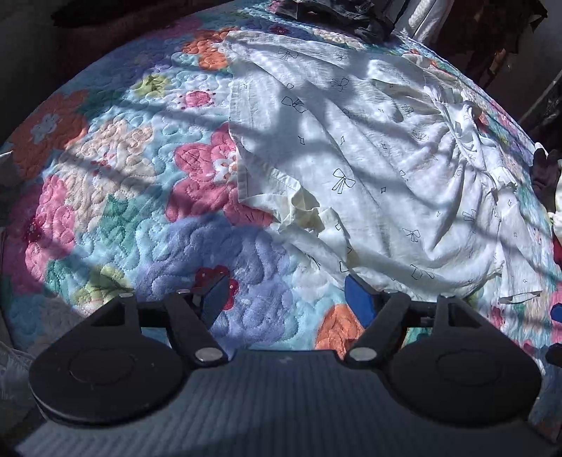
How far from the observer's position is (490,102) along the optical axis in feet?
1.421

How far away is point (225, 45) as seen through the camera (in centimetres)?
33.6

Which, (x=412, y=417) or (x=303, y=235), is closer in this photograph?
(x=412, y=417)

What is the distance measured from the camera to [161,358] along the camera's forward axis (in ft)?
0.180

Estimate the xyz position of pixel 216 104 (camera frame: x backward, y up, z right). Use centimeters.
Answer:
(-27.8, 13.0, -7.8)

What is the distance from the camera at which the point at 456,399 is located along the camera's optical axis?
0.038 meters

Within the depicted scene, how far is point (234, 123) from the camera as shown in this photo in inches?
10.07

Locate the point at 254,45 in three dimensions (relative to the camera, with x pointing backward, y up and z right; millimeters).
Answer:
(-341, 265, -46)

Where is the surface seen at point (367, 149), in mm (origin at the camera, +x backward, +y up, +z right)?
(-263, 71, 88)

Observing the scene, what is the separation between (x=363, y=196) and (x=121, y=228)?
0.222m

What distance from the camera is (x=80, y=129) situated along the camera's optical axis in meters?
0.238

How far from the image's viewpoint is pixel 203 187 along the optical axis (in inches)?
9.14

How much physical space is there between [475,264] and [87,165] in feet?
1.400

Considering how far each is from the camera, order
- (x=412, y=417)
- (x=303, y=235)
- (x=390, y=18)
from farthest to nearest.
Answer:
1. (x=390, y=18)
2. (x=303, y=235)
3. (x=412, y=417)

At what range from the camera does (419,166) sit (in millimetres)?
272

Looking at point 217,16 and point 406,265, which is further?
point 217,16

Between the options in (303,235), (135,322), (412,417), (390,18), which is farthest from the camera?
(390,18)

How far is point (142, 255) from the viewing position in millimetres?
198

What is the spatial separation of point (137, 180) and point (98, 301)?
0.120m

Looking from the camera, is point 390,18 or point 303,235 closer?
point 303,235

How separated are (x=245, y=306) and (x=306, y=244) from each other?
69 millimetres

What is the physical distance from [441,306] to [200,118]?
0.278m

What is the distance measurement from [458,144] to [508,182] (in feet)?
0.325
